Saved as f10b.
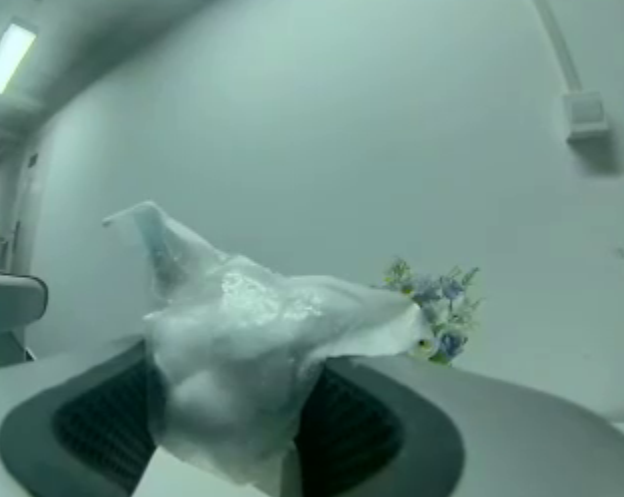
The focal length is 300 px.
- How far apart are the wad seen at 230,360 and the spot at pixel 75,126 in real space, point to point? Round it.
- Best guess: 240 cm.
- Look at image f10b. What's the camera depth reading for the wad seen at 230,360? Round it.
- That's 8 cm.
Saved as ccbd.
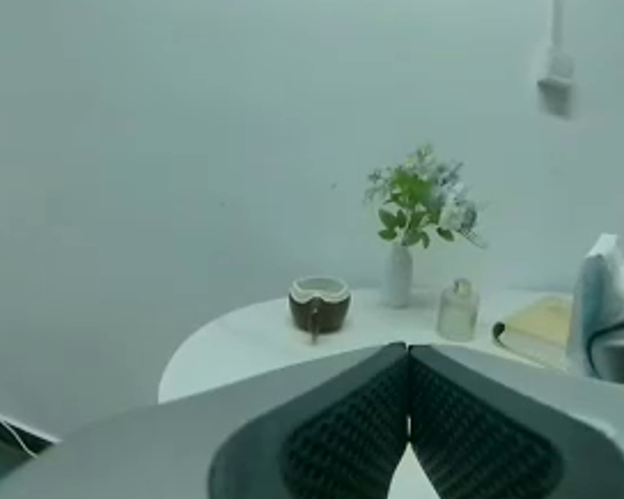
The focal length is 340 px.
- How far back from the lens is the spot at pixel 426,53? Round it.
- Depth: 68 cm.
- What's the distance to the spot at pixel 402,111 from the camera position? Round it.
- 71 cm, roughly.
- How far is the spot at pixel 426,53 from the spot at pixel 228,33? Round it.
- I get 46 cm.
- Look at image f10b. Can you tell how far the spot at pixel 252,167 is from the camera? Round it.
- Close to 87 cm.
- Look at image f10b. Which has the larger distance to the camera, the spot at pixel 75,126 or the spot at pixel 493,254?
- The farther one is the spot at pixel 75,126.
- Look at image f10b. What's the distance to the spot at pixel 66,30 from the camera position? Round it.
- Close to 132 cm.
